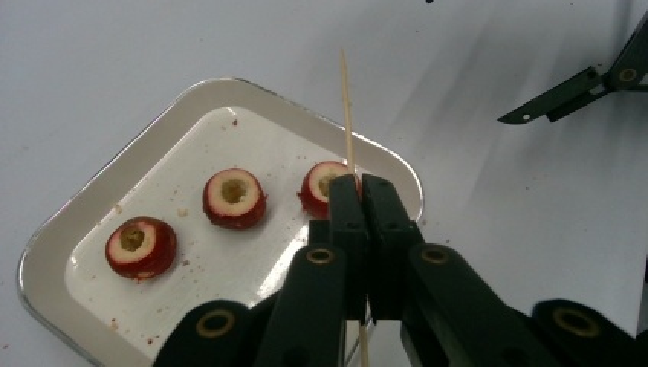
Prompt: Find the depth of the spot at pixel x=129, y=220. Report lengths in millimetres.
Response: Looks like 154 mm.

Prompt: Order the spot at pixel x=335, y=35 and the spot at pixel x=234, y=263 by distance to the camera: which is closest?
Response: Should be the spot at pixel x=234, y=263.

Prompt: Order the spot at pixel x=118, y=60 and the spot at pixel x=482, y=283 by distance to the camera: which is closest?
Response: The spot at pixel x=482, y=283 is nearer the lens.

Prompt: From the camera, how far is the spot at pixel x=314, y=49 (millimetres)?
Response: Its depth is about 240 mm.

